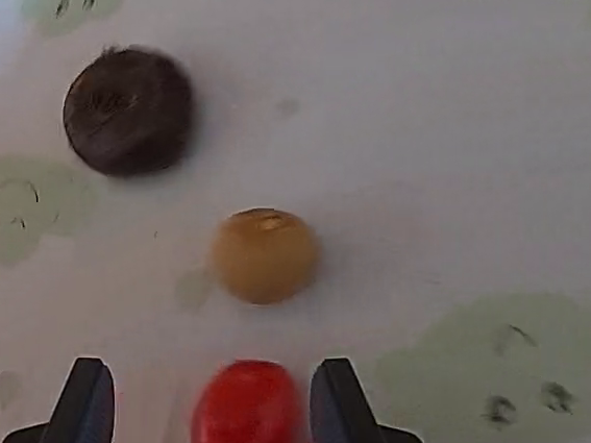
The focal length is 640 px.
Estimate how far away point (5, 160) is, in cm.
24.1
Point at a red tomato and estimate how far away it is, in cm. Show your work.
Position in the image: (244, 420)
Edges: (199, 397), (292, 437)
Span in the image = √((292 − 199)² + (437 − 397)²) = 101 px
True span ≈ 2.5 cm
Distance = focal length × true span / span in the image = 640 × 2.5 / 101 = 15.8 cm
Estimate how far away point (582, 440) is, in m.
0.12
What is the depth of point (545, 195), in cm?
14.9
